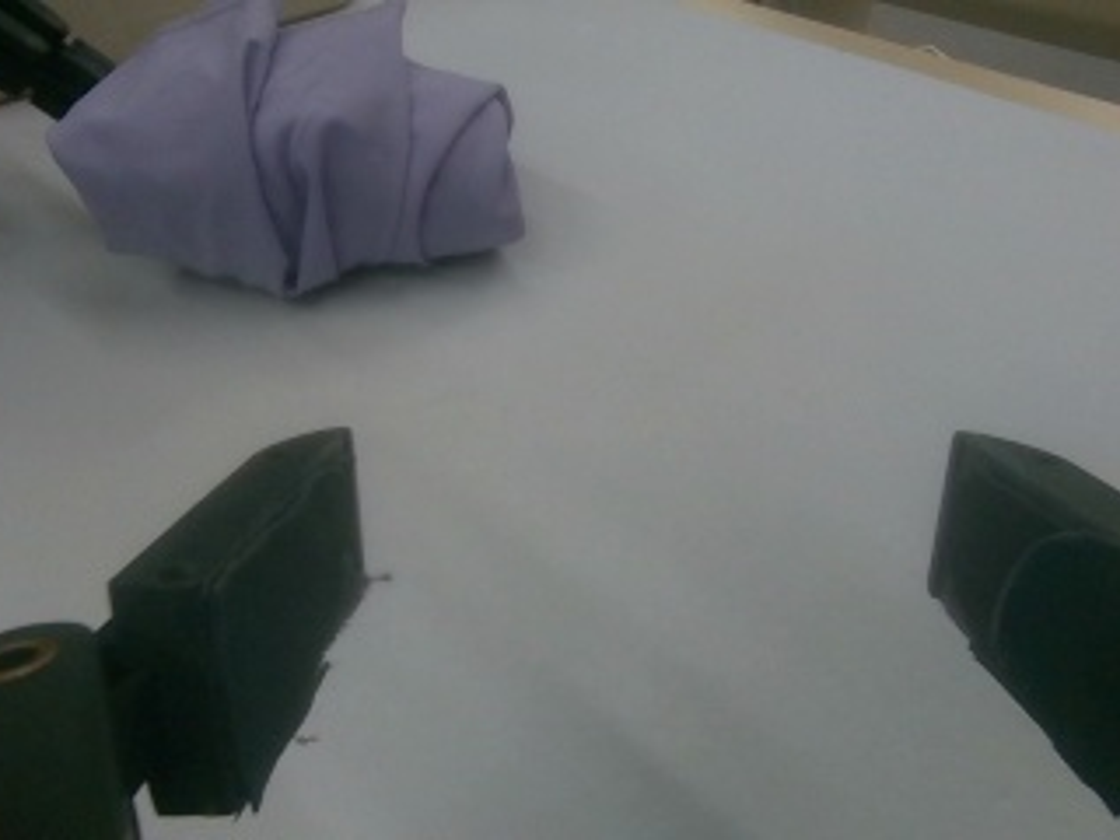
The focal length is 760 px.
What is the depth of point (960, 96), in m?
0.383
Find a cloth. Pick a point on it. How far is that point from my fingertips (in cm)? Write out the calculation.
Where the fingertips would meet: at (636, 464), depth ≈ 11.2 cm
Cloth: at (281, 159), depth ≈ 22.1 cm
Forward = object depth − fingertip depth = 22.1 − 11.2 = 10.9 cm
Right of the fingertips ≈ -9.5 cm
Down from the fingertips ≈ -8.3 cm
Straight-line distance = √(forward² + right² + down²) = √(10.9² + (-9.5)² + (-8.3)²) = 16.7 cm
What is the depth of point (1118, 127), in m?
0.405
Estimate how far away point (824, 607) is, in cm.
17.7
